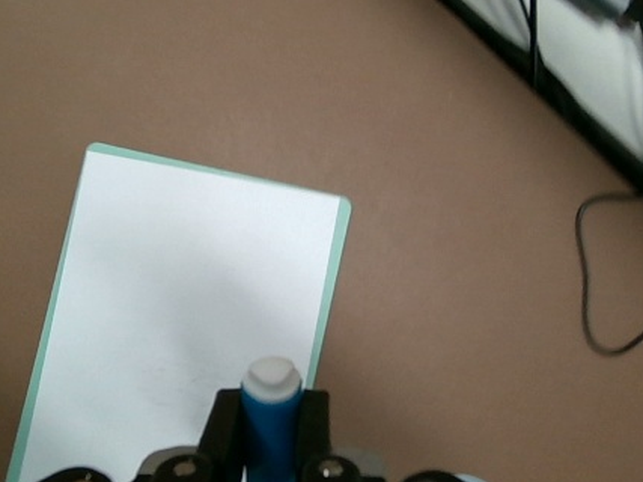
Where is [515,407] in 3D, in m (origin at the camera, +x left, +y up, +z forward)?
(-0.160, -0.137, 0.486)

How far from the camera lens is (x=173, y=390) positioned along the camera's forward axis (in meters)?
0.470

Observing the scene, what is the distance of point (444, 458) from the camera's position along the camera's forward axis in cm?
48.2

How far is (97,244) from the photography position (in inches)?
18.50

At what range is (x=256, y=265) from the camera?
0.476 meters

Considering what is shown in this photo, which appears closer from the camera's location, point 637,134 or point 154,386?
point 154,386

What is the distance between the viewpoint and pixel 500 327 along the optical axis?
0.487m

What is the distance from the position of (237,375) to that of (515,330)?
0.232 meters

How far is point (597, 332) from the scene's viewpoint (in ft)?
1.611

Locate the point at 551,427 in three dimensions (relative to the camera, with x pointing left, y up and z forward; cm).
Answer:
(-19.0, -15.3, 48.7)

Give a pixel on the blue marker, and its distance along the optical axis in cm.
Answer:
(273,433), 14.3 cm

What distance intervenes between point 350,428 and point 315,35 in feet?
1.070

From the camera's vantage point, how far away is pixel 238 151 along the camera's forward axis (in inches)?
18.83

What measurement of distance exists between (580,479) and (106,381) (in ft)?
1.296

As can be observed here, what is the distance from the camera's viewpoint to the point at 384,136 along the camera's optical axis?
0.485 metres

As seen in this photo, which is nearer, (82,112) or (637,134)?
(82,112)

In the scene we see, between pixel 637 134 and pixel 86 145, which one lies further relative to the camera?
pixel 637 134

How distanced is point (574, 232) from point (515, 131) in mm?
98
